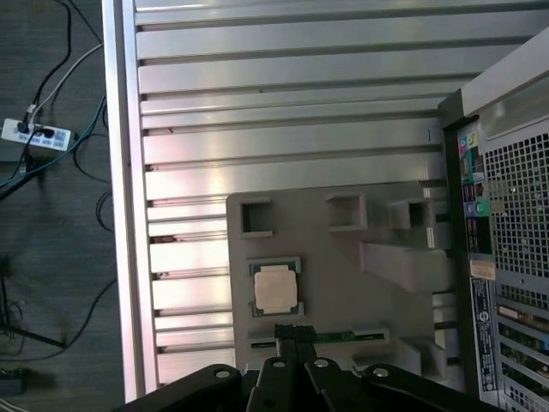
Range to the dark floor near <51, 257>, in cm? 117.2 cm.
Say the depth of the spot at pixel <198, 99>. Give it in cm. 37.7 cm.
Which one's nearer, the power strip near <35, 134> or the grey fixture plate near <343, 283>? The grey fixture plate, I think.
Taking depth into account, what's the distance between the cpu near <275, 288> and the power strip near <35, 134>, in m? Best guess: 1.205 m.
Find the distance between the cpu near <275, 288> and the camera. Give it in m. It's 0.349 m away.
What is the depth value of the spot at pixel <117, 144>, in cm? Depth: 37.0 cm.
